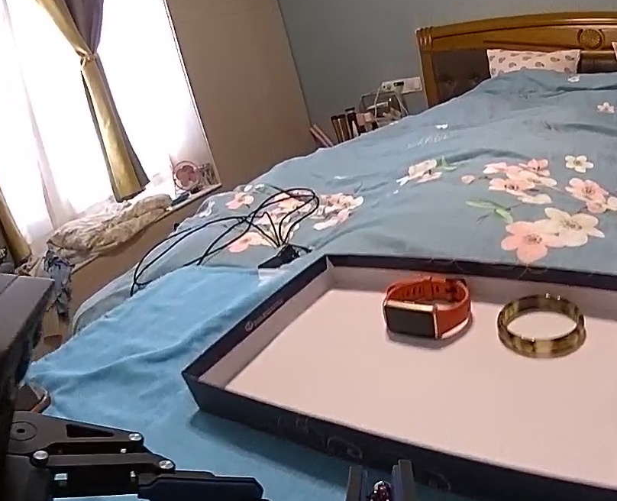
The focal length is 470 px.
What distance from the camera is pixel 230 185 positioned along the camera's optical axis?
2741 mm

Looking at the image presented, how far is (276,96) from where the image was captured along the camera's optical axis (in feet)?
9.585

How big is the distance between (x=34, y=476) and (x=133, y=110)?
8.941 feet

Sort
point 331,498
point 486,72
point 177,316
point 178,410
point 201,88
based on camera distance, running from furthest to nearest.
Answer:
point 201,88 > point 486,72 > point 177,316 > point 178,410 > point 331,498

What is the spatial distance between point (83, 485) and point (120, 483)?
0.019m

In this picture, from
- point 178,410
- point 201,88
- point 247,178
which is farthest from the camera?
point 247,178

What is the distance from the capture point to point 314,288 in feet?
1.406

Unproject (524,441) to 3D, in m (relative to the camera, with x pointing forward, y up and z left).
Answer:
(0.212, -0.097, -0.113)

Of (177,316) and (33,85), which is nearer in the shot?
(177,316)

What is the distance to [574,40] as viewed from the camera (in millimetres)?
1765

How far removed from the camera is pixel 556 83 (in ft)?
5.461

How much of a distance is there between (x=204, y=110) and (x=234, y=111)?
8.31 inches

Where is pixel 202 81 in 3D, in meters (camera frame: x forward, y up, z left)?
(2.538, 0.990, 0.617)

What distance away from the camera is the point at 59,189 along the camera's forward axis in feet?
7.717

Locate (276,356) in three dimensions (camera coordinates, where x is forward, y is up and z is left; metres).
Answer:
(0.362, -0.082, 0.026)

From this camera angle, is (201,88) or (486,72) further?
(201,88)

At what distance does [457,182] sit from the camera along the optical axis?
29.25 inches

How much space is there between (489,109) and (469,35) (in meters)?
0.789

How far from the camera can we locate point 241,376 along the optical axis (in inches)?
13.81

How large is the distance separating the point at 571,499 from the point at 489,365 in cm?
12.7

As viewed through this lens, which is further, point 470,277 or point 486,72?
point 486,72

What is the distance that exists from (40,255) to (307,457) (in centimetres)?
231.8

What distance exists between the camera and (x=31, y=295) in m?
0.157
